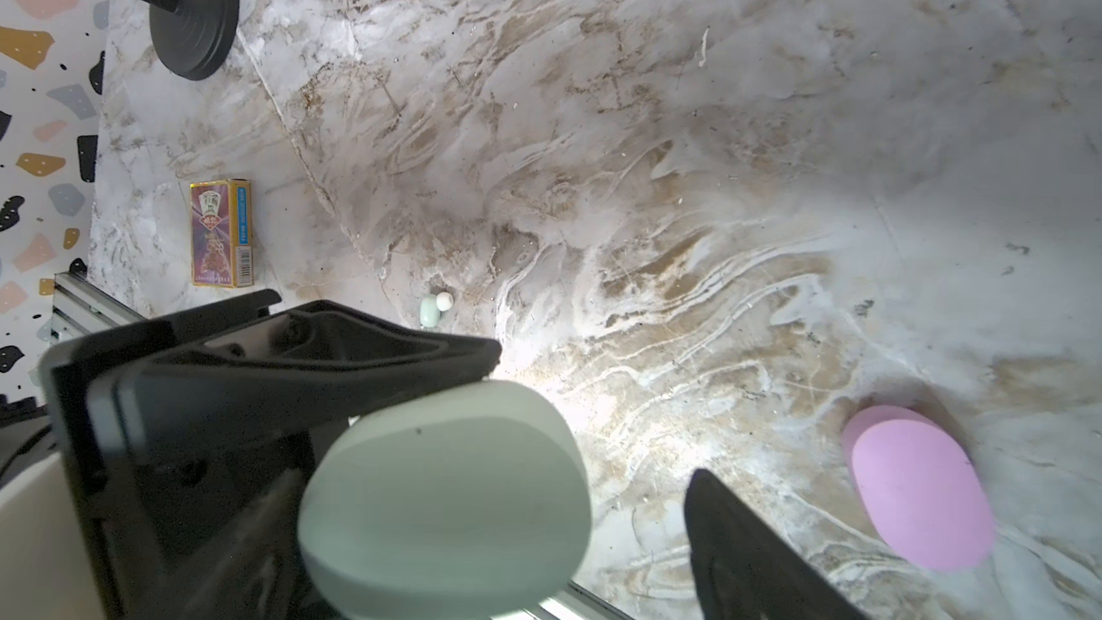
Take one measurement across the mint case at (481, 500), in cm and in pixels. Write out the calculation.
True size ≈ 6.0 cm
Opposite edges: (301, 553), (585, 471)
Size in pixels = √((585 - 301)² + (553 - 471)²) = 296 px
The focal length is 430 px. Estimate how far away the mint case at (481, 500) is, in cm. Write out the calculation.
Depth = focal length · true size / size in pixels = 430 · 6.0 / 296 = 8.7 cm
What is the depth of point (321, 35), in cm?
34.9
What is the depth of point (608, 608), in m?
0.266
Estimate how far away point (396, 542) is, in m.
0.086
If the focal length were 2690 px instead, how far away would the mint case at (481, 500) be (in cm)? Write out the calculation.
Depth = focal length · true size / size in pixels = 2690 · 6.0 / 296 = 54.5 cm
